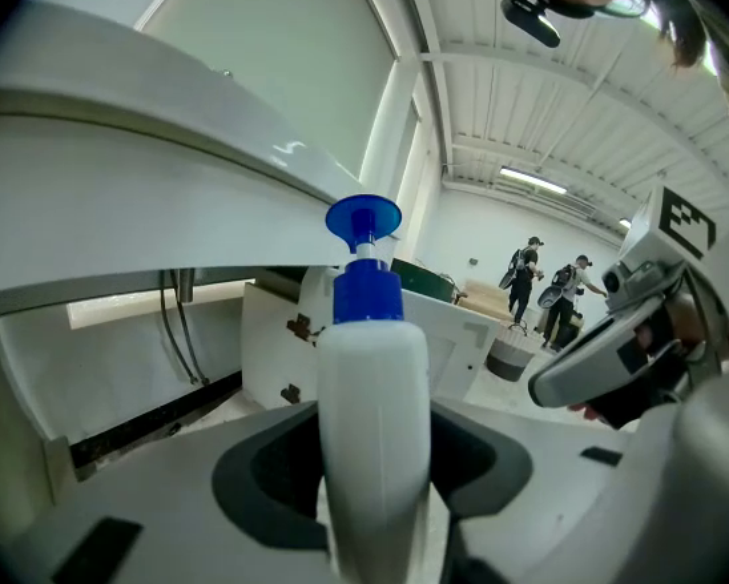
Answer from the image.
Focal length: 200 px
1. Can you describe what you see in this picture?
A gripper holds a white bottle with a blue pump top near an open white cabinet, with two people standing in the background of a bright room.
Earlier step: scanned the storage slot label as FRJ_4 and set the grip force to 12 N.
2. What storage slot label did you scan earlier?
FRJ_4
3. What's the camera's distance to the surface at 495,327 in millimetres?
251 mm
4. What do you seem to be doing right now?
Holding and moving a pump bottle
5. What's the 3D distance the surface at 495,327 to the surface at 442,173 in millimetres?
4848 mm
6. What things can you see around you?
Pump bottle, gripper jaws, open cabinet, hoses, bin, two people, ceiling light
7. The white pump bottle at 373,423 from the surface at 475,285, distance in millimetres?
2540 mm
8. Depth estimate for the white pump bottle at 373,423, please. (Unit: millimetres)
70 mm
